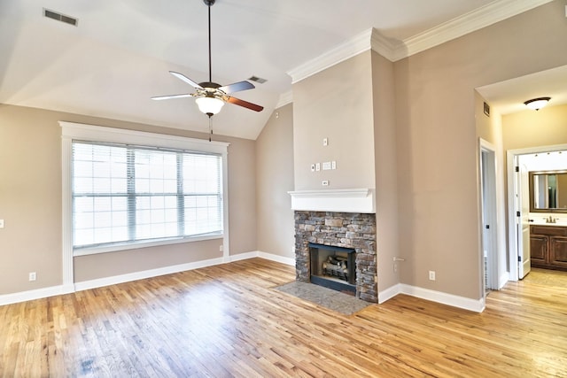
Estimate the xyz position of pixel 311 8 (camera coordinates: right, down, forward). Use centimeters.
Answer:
(32, -207, 317)

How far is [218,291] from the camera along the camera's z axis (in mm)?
4312

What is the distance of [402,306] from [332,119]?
2722 millimetres

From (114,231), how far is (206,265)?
1.91m

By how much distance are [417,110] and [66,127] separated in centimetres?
535

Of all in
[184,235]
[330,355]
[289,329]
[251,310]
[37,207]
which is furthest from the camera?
[184,235]

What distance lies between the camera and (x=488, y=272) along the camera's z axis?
13.6 feet

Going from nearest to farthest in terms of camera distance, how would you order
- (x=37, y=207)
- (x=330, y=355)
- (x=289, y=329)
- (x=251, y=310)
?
1. (x=330, y=355)
2. (x=289, y=329)
3. (x=251, y=310)
4. (x=37, y=207)

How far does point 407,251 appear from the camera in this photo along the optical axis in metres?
3.96

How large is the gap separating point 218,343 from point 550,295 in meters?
4.43

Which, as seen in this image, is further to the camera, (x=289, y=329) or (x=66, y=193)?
(x=66, y=193)

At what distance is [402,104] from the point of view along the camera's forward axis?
4.00 metres

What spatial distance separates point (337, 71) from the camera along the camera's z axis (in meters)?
4.10

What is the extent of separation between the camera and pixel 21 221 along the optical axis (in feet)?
13.4

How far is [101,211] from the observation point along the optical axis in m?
4.74

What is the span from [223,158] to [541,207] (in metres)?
6.48

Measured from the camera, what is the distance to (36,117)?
4230mm

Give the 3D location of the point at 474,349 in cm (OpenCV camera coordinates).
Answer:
(176, 148, 255)

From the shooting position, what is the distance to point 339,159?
13.3 ft

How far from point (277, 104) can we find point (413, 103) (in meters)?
3.03

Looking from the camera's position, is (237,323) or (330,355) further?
(237,323)

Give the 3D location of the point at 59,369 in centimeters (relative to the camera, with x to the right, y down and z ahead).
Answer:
(-193, 156, 240)

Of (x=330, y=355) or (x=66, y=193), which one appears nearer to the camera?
(x=330, y=355)
